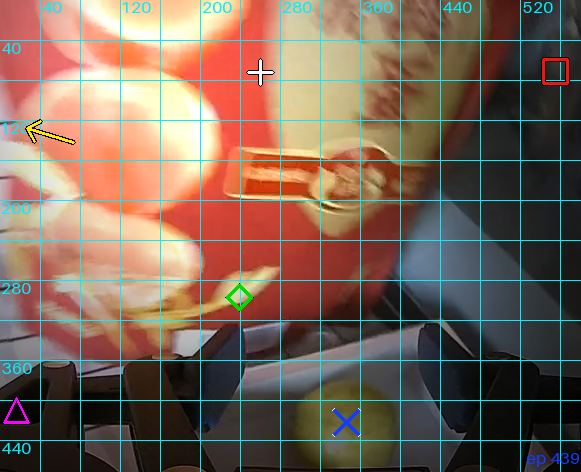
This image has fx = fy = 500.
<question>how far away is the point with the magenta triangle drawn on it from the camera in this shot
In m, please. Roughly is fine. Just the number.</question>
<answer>0.08</answer>
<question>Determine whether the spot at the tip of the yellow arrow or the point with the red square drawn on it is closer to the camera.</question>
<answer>spot at the tip of the yellow arrow</answer>
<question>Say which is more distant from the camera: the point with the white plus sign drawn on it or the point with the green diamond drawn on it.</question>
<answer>point with the green diamond drawn on it</answer>
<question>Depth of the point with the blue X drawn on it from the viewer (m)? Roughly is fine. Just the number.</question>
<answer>0.26</answer>
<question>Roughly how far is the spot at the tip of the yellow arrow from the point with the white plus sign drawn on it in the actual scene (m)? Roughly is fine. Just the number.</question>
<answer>0.12</answer>
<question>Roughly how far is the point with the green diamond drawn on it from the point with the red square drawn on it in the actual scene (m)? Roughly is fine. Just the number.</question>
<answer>0.27</answer>
